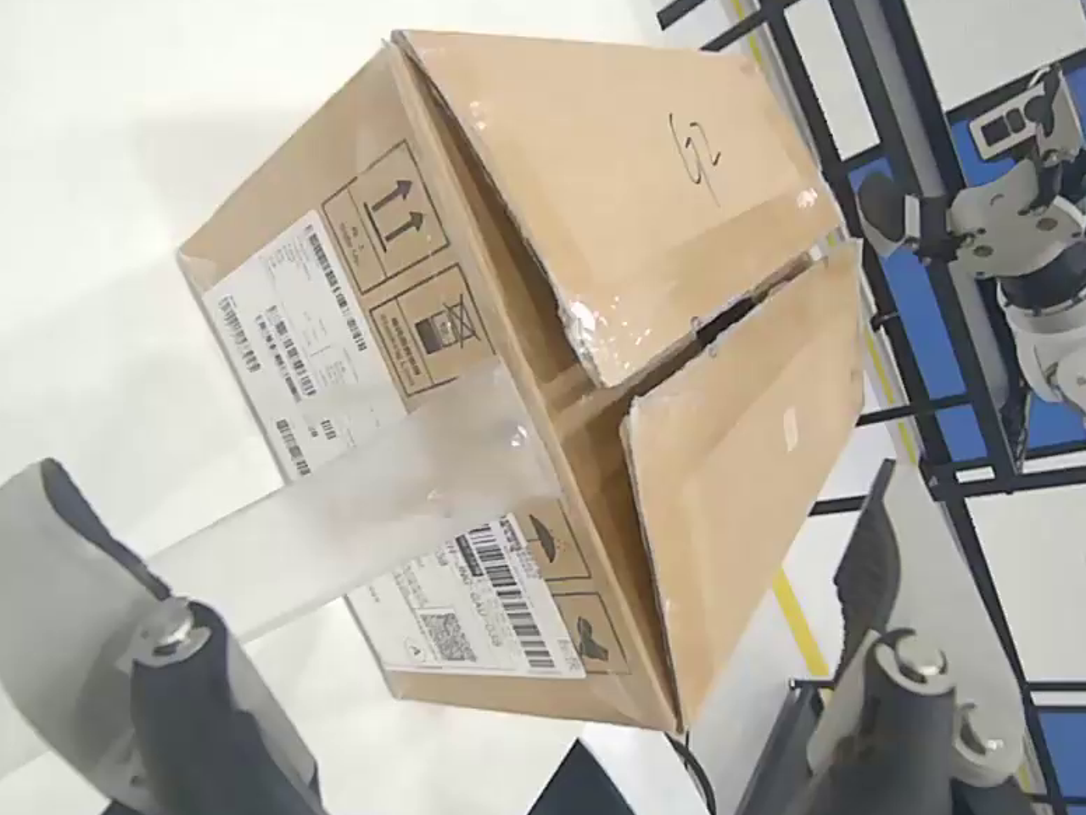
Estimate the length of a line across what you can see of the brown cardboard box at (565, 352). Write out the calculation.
Actual span ≈ 23.6 cm
Endpoints: (407, 32), (721, 666)
Span in pixels = √((721 - 407)² + (666 - 32)²) = 707 px
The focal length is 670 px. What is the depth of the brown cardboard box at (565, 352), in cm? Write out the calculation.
Distance = focal length × actual span / span in pixels = 670 × 23.6 / 707 = 22.4 cm
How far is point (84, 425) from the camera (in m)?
0.249
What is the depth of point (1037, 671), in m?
3.075
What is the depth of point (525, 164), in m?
0.207
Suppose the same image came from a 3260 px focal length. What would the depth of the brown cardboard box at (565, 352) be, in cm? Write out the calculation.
Distance = focal length × actual span / span in pixels = 3260 × 23.6 / 707 = 108.8 cm
